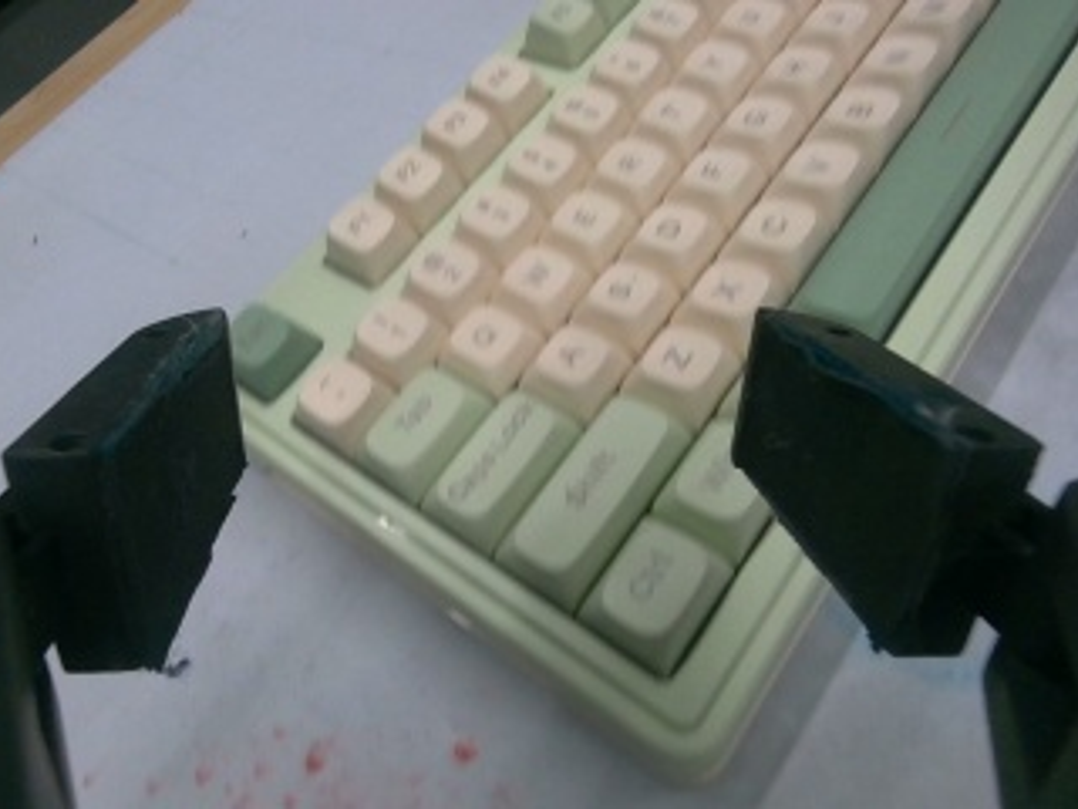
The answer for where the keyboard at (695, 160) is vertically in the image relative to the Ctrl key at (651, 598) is up.
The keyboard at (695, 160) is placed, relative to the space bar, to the left in this shot.
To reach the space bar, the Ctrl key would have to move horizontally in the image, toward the right.
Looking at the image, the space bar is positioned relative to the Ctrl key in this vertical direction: up.
